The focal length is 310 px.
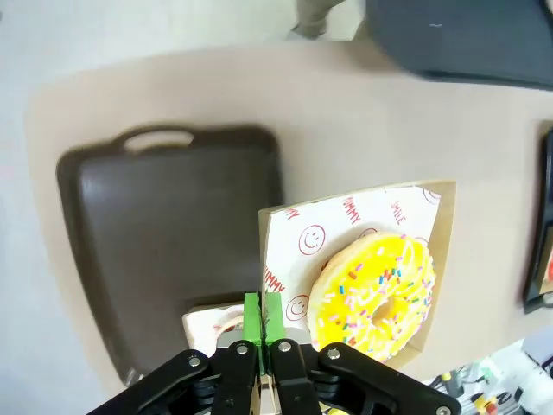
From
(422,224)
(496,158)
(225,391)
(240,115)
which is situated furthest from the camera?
(496,158)

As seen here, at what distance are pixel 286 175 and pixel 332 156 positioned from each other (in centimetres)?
6.3

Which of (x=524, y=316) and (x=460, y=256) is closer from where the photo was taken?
(x=460, y=256)

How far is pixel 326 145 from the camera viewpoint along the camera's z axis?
0.384 metres

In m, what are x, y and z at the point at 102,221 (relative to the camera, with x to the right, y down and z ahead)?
(-0.221, 0.010, 0.372)

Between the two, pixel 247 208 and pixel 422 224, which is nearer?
pixel 422 224

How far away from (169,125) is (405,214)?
0.955 feet

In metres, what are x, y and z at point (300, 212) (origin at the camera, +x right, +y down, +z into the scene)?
(0.014, -0.001, 0.149)

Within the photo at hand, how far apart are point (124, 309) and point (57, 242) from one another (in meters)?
0.137

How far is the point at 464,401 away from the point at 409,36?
108.2 cm

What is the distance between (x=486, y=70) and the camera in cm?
37.4

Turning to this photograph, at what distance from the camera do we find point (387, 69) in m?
0.368

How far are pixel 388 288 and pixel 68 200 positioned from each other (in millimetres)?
385

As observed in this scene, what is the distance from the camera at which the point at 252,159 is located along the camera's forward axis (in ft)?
1.225

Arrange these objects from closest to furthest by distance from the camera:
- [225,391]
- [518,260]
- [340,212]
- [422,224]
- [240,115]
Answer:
[225,391], [340,212], [422,224], [240,115], [518,260]

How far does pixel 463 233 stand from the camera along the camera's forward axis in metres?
0.443

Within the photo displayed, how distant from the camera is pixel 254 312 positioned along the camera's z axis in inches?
4.99

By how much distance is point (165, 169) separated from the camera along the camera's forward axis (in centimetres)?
36.6

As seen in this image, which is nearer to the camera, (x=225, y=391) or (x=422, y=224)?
(x=225, y=391)

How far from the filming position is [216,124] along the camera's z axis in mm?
362

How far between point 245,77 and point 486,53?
0.383 meters

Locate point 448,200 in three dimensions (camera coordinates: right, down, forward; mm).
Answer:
(118, -9, 186)

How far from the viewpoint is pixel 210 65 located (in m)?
0.344
